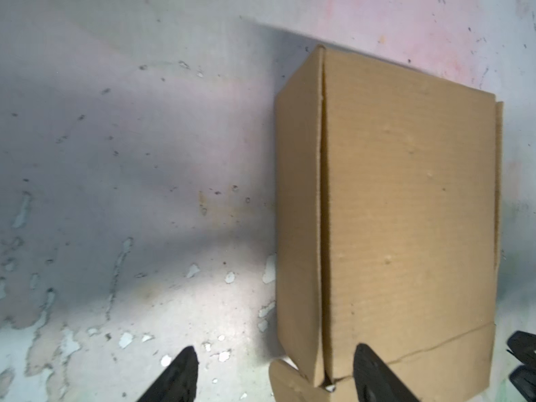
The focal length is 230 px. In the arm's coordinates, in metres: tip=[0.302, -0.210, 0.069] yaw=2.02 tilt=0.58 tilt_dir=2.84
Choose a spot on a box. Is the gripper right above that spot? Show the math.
Box: pixel (388, 136)
Where the gripper would land: (233, 301)
Offset right in the image ≈ 0.071 m
Offset up in the image ≈ 0.092 m
Image right, in the arm's axes = (cos(yaw), sin(yaw)) = (cos(2.02), sin(2.02)) = (-0.434, 0.901)
Image up, in the arm's axes = (-sin(yaw), cos(yaw)) = (-0.901, -0.434)
Move = offset right · image right + offset up · image up = 0.071 · (-0.434, 0.901) + 0.092 · (-0.901, -0.434) = (-0.114, 0.024) m
Goal = tip + move = (0.302, -0.210) + (-0.114, 0.024) = (0.188, -0.186) m
Length of the move = √((-0.114)² + 0.024²) = 0.116 m
Lined up (within 0.02 m)? 0.116 ≥ 0.02, so no
